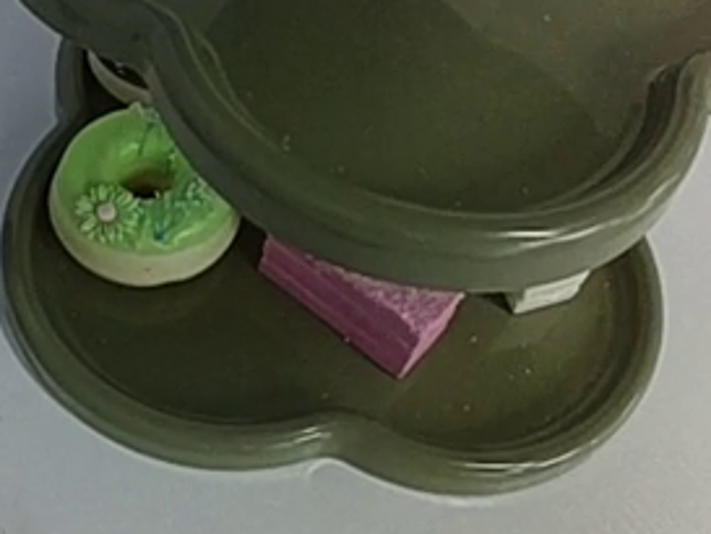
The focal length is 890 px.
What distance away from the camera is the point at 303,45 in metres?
0.208

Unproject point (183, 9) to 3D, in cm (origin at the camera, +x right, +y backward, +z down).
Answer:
(-4.1, -20.8, -6.3)

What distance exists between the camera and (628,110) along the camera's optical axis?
213 mm

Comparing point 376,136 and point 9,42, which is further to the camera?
point 9,42

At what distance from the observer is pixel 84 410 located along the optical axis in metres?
0.279

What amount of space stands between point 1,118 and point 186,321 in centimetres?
12.3

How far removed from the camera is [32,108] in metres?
0.344

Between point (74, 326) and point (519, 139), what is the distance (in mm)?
168

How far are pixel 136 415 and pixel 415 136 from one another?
138 millimetres

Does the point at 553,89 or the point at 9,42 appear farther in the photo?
the point at 9,42

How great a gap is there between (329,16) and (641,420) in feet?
0.656

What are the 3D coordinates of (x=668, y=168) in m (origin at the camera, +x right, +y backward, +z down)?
(0.071, -0.193, -0.021)

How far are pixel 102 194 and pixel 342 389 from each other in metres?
0.104

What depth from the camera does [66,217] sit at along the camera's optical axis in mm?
294

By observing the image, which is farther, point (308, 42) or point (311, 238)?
point (308, 42)

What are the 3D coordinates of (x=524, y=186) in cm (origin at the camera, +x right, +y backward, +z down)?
(3.8, -19.6, -1.7)

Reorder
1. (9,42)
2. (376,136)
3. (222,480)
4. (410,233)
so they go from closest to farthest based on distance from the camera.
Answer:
1. (410,233)
2. (376,136)
3. (222,480)
4. (9,42)

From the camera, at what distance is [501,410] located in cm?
30.7

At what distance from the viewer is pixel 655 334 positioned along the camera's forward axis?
0.329 meters

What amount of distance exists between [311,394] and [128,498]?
2.73 inches

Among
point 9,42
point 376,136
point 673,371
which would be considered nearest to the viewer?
point 376,136

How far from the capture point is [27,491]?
0.873 feet

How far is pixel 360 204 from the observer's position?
0.174 metres
